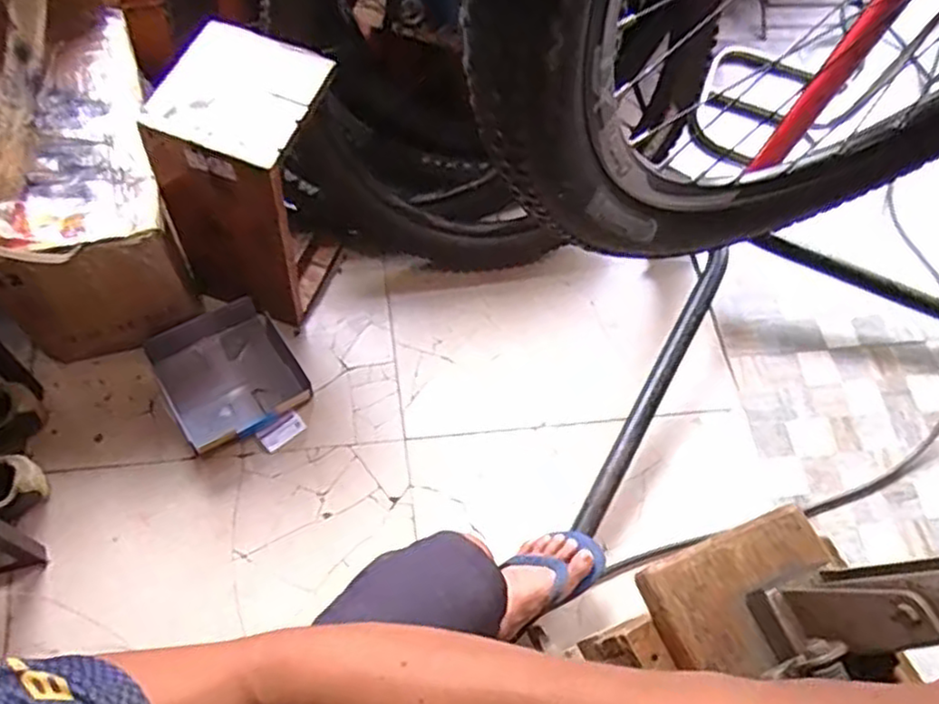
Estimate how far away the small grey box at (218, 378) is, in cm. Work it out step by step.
Edges: (168, 411), (292, 352)
Physical span: about 22.6 cm
Span in pixels = sqrt((292 - 168)^2 + (411 - 352)^2) = 137 px
Focal length: about 710 px
Depth = focal length * physical span / span in pixels = 710 * 22.6 / 137 = 117.1 cm
